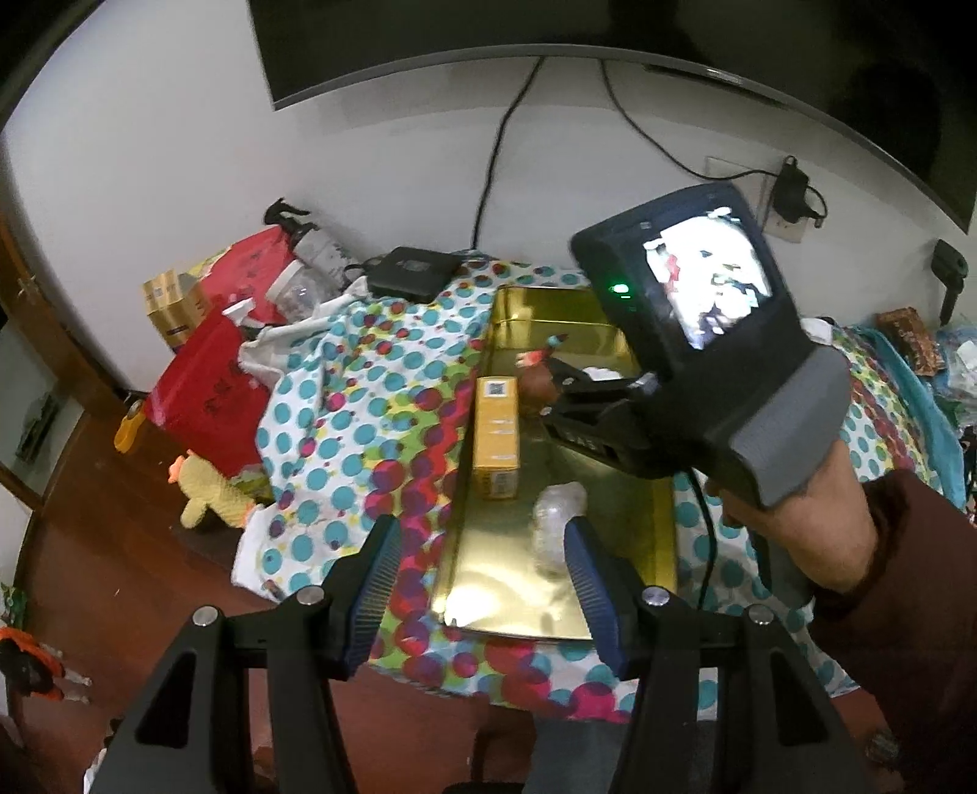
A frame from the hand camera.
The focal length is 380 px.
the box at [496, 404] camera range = 0.29m
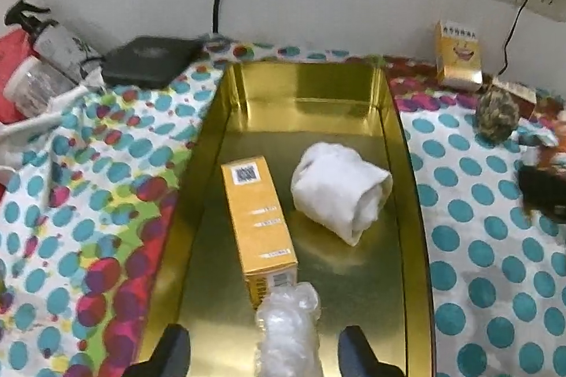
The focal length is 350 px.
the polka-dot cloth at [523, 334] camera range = 0.20m
